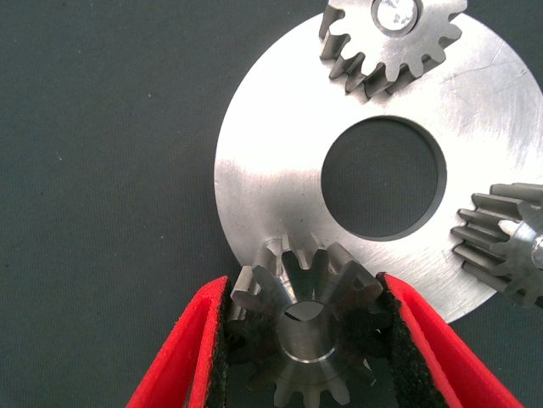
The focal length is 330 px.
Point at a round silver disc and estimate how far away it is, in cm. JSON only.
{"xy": [271, 170], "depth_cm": 13.1}
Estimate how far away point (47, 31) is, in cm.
13.1
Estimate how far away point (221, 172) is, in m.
0.132
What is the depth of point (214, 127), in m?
0.135
